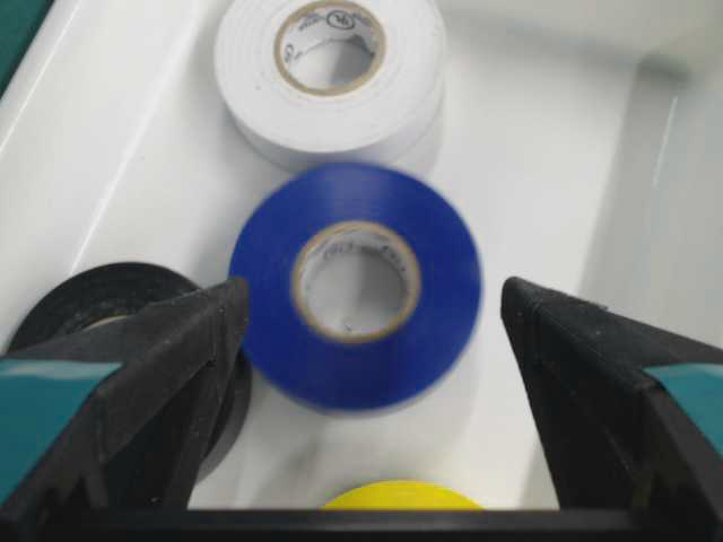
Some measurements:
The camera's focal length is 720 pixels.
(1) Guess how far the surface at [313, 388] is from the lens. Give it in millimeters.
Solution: It's 203 millimeters away.
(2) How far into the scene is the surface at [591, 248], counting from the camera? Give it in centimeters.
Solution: Around 23.1 centimeters.
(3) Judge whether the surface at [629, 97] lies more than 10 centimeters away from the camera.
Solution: yep
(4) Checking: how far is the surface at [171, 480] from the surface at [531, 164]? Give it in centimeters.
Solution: About 16.2 centimeters, straight-line.
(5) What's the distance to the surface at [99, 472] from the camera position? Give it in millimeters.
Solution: That's 104 millimeters.
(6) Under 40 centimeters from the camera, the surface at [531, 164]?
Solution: yep
